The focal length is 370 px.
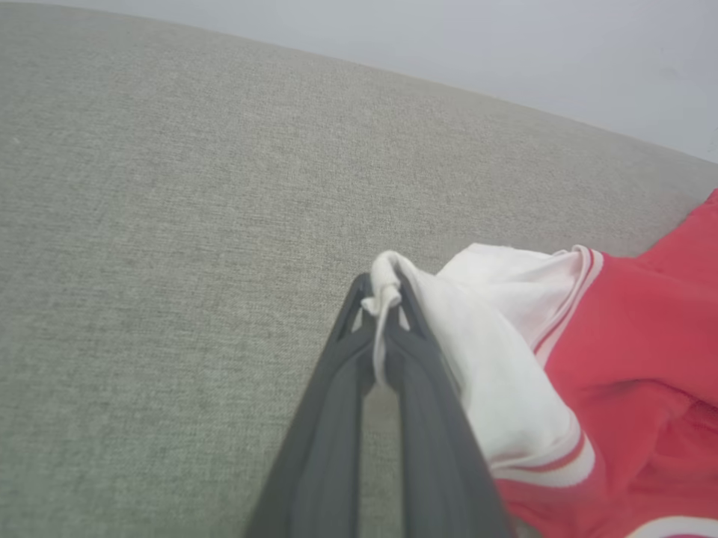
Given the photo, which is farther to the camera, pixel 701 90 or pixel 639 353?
pixel 701 90

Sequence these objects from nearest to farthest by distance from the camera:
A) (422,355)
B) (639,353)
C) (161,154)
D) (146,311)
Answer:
(422,355), (146,311), (639,353), (161,154)

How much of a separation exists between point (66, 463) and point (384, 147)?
23.1 centimetres

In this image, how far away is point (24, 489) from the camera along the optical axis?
0.115 m

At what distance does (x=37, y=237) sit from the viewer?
164 mm

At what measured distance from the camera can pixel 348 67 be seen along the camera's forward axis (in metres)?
0.357

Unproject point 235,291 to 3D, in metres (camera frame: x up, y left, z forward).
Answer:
(-0.009, 0.053, 0.164)

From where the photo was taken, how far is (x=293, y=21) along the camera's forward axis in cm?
50.8

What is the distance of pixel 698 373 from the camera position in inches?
6.71

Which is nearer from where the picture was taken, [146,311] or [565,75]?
[146,311]

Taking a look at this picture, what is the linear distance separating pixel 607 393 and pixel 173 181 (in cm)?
24.1

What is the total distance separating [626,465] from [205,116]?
0.954 ft

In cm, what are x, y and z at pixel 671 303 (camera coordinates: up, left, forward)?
(-2.0, -17.4, 18.8)

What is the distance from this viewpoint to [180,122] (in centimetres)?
23.3

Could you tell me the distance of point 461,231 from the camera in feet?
0.709

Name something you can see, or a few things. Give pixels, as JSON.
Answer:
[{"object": "white sleeve", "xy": [499, 358]}]

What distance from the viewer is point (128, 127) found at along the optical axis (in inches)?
8.68

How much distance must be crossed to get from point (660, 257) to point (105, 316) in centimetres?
32.2
